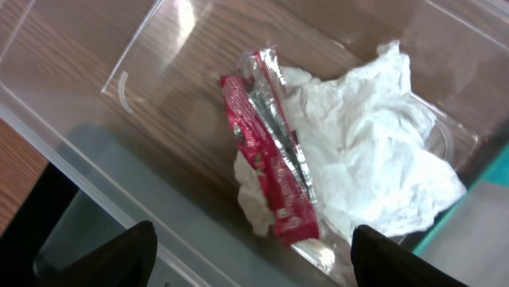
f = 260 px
Q1. How far should you strafe to line up with the white tissue at pixel <386, 184>? Tell me briefly.
A1. About 89 mm to the right.

Q2. In the approach direction, what's the distance between the fingertips and the white tissue at pixel <386, 184>? Tell me briefly.
A2. 74 mm more.

